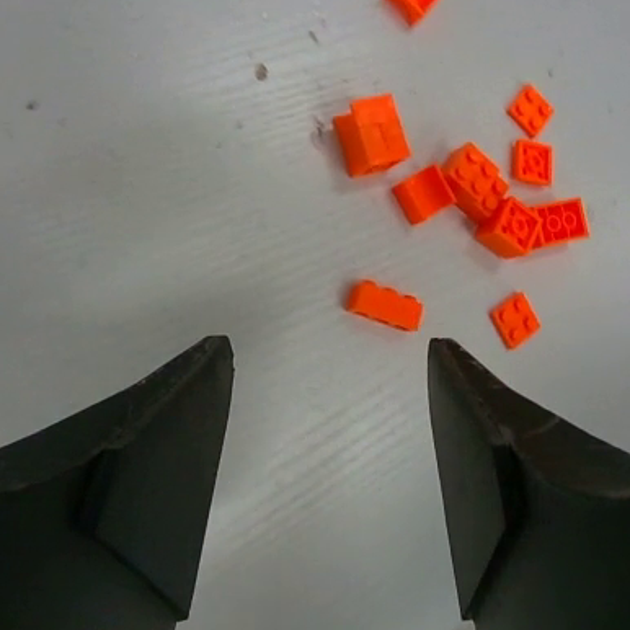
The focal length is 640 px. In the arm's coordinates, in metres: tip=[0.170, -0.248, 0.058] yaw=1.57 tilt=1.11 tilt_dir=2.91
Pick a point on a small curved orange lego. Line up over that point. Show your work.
Small curved orange lego: pixel (513, 317)
Where the gripper would land: (271, 363)
Gap right in the picture ≈ 0.092 m
Gap up in the picture ≈ 0.017 m
Picture right, in the arm's axes = (cos(yaw), sin(yaw)) = (cos(1.57), sin(1.57)) = (0.001, 1.000)
Picture up, in the arm's axes = (-sin(yaw), cos(yaw)) = (-1.000, 0.001)
Move = gap right · picture right + gap up · picture up = 0.092 · (0.001, 1.000) + 0.017 · (-1.000, 0.001) = (-0.017, 0.092) m
New position = tip + move = (0.170, -0.248) + (-0.017, 0.092) = (0.153, -0.156) m
Distance to move = √((-0.017)² + 0.092²) = 0.094 m
Lined up before moving (within 0.02 m)? 0.094 ≥ 0.02, so no
